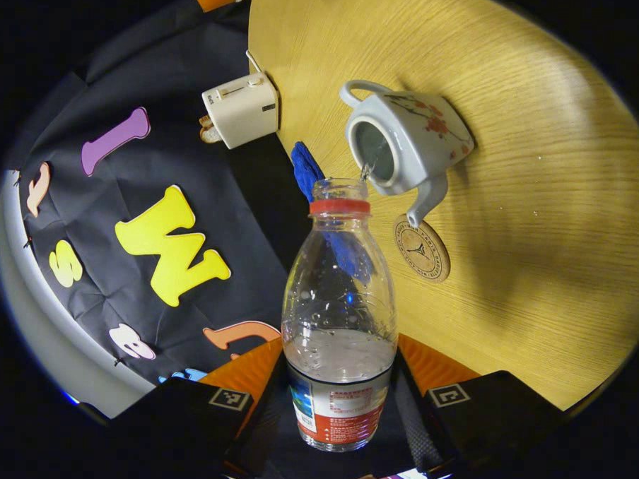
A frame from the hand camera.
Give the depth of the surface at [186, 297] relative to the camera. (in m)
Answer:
Around 0.619 meters
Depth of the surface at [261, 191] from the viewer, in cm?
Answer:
Around 59.4 centimeters
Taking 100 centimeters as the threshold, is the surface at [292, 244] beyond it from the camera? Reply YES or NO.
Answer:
NO
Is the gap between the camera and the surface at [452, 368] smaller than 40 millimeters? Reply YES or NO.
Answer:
NO
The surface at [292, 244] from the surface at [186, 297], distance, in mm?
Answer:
Around 410 millimeters
